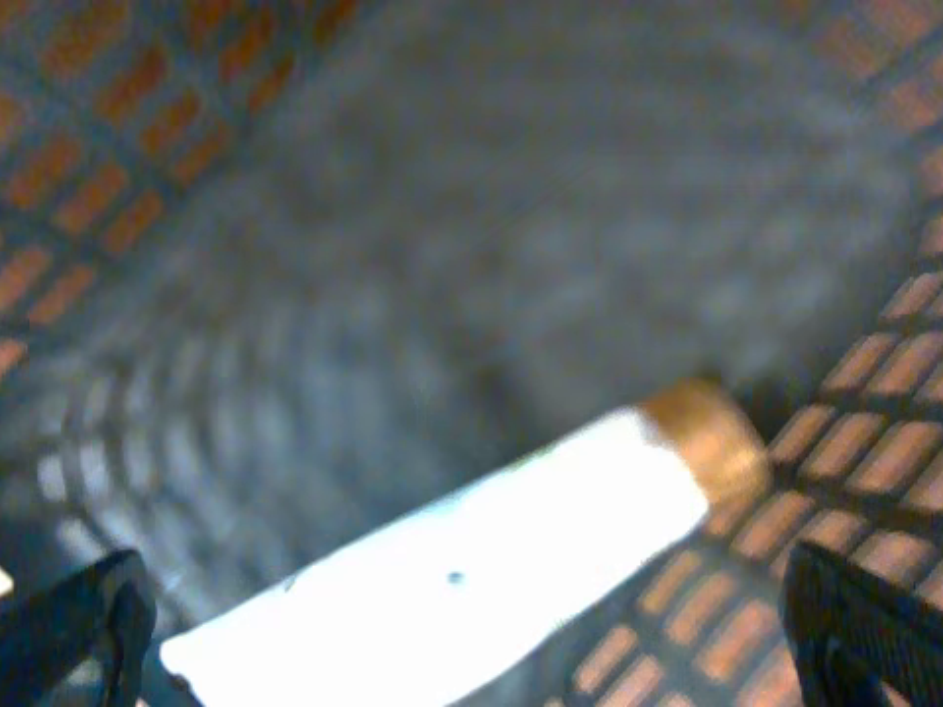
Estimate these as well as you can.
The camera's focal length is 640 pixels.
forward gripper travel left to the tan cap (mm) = 127
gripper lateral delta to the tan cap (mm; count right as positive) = 80
